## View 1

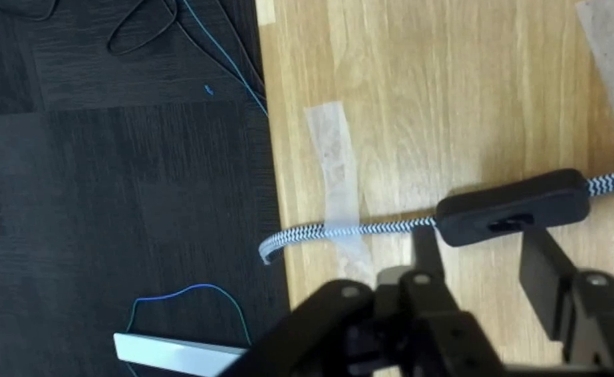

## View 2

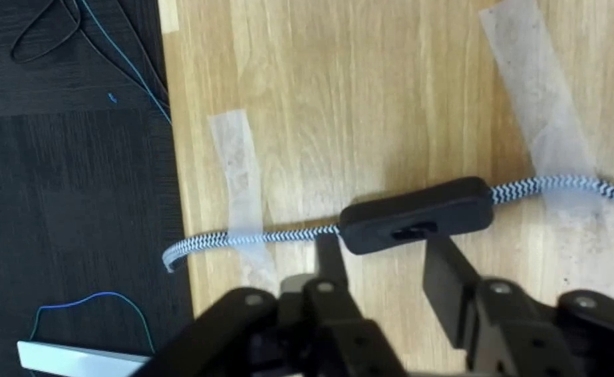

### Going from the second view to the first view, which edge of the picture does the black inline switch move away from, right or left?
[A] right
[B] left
[B] left

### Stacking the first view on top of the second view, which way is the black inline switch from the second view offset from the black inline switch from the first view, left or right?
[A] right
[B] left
[B] left

